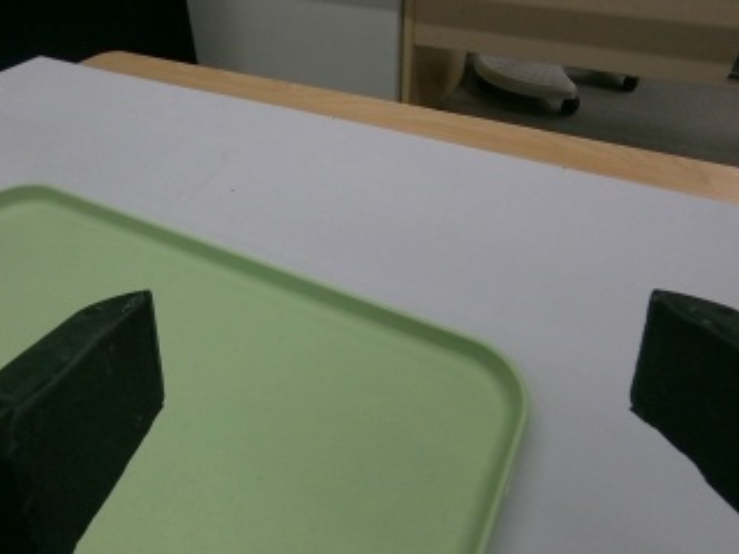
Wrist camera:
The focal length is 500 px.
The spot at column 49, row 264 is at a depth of 11.8 inches.
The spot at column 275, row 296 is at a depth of 11.0 inches.
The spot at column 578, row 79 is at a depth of 74.0 inches.
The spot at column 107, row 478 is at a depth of 2.9 inches.
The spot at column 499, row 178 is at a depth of 14.5 inches.
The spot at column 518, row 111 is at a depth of 67.0 inches.
